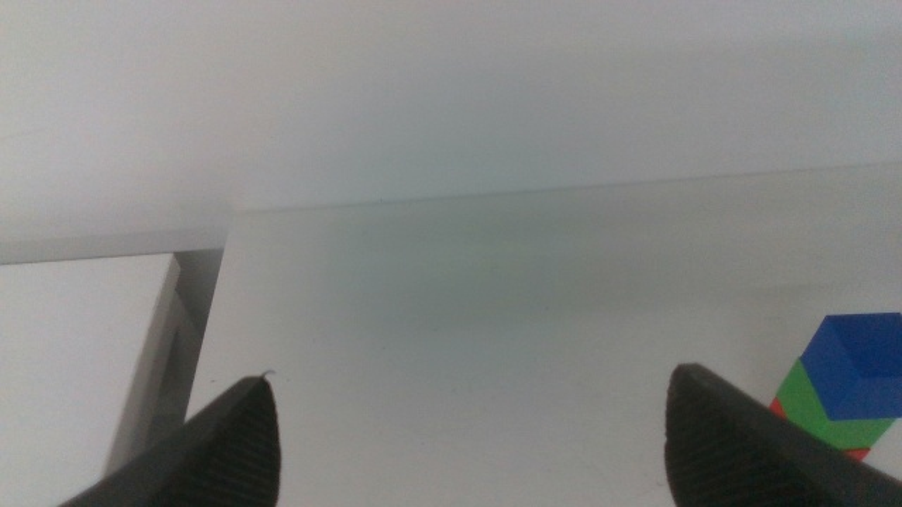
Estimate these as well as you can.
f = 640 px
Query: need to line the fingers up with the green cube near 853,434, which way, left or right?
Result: right
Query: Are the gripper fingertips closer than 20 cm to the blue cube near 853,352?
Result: Nope.
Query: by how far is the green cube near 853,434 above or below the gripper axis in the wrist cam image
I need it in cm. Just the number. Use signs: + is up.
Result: -20.4
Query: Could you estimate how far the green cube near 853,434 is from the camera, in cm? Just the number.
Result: 44.5
